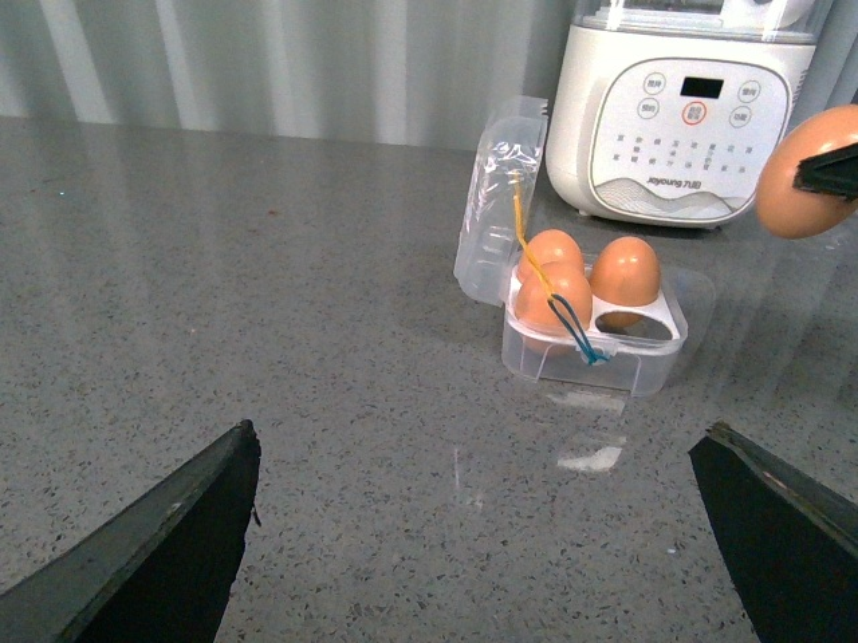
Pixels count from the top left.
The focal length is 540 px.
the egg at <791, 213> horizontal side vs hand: right
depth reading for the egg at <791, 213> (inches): 9
